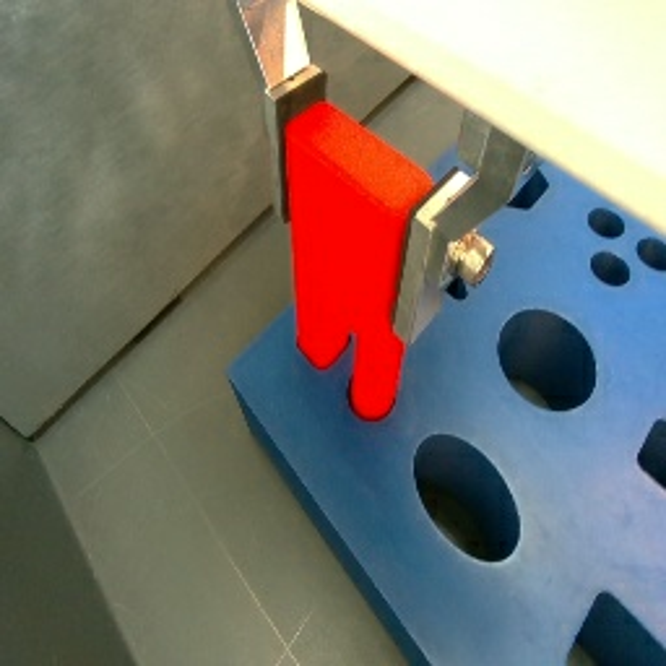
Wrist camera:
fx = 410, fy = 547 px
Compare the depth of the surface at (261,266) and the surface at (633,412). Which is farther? surface at (261,266)
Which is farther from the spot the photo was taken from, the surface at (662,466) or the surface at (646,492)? surface at (662,466)
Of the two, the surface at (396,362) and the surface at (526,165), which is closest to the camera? surface at (526,165)
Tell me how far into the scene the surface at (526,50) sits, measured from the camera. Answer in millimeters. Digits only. 66
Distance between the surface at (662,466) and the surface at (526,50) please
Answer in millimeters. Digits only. 185
